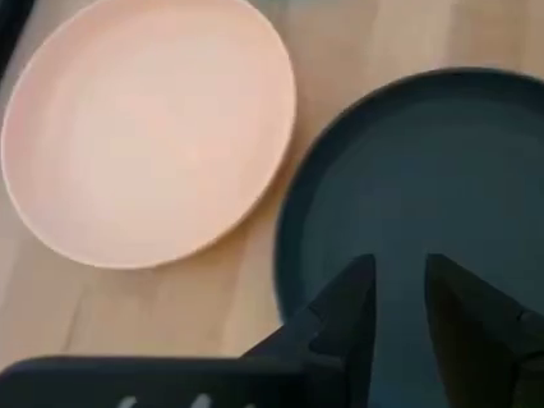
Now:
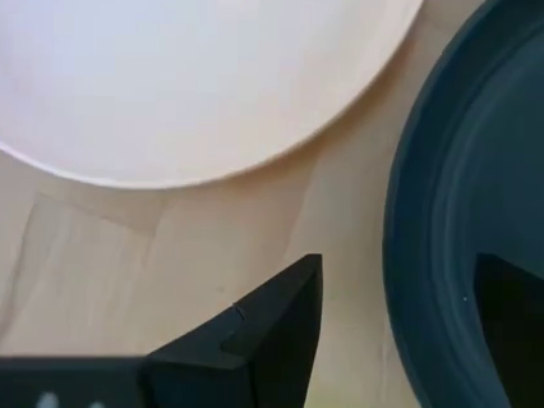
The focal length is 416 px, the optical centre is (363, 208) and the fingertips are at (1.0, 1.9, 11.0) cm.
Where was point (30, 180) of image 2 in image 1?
[78, 276]
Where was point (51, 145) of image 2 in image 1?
[92, 250]
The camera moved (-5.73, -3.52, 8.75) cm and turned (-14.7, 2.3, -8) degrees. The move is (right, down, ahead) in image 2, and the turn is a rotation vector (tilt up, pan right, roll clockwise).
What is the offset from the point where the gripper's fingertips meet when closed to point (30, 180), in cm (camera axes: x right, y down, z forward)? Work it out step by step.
Match in image 1: (78, 276)
Lens distortion: small
Corrected for the turn = (78, 276) rotated by (14.7, -2.3, 8) degrees = (52, 126)
Shift in y = 126 − 180 = -54 px
Pixels from centre = 126 − 208 = -82 px
Depth = (focal length × move down − pixels from centre × move ahead) ÷ shift = (416 × (-3.52) − (-82) × 8.75) ÷ (-54) = (-1464.32 − (-717.5)) ÷ (-54) = -746.82 ÷ (-54) = 13.8 cm
Right of the camera ≈ -11.3 cm
Down from the camera ≈ -0.9 cm
From the fingertips = (right, down, depth) − fingertips = (-11.3, -0.9, 13.8) − (1.0, 1.9, 11.0) = (-12.3, -2.8, 2.8) cm
If I closed now, would that point be between the fingertips? no
